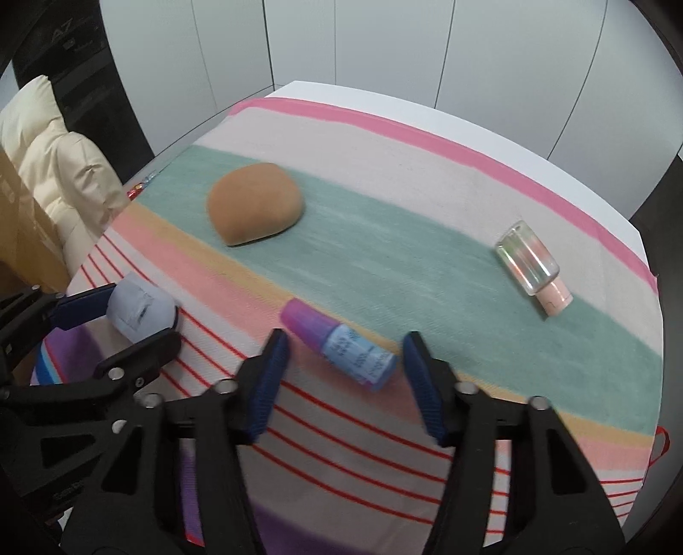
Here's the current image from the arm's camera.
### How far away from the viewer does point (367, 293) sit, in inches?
Somewhere near 5.4 in.

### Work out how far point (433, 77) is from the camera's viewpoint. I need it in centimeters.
Its depth is about 72.5 cm.

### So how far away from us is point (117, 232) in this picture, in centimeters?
It's 16.2 cm away.

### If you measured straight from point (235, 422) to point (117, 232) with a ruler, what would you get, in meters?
Somewhere around 0.204 m.

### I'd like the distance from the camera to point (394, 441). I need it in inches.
Looks like 4.0 in.

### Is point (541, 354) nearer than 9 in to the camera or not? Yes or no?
Yes

